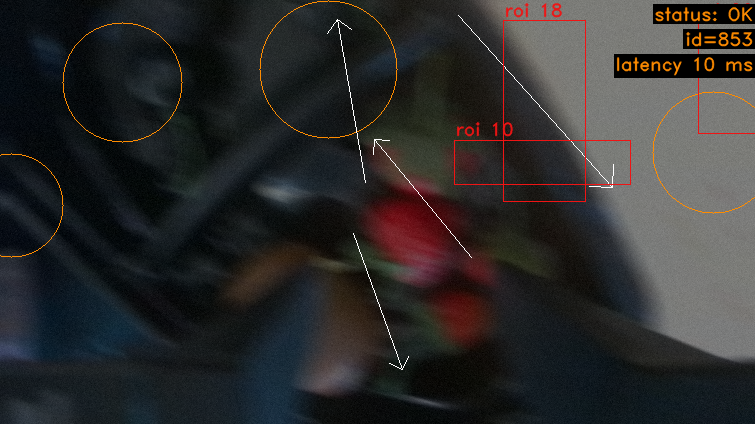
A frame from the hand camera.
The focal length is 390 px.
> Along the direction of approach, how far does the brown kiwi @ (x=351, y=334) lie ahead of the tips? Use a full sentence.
In the pointing direction, the distance still to close between the jaws and the brown kiwi @ (x=351, y=334) is 2.4 cm.
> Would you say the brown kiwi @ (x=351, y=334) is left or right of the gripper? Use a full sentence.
Horizontally, the brown kiwi @ (x=351, y=334) is offset from the gripper to the left.
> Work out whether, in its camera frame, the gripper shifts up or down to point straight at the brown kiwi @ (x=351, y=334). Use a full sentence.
Per the wrist feed, pointing the jaws at the brown kiwi @ (x=351, y=334) needs a move down.
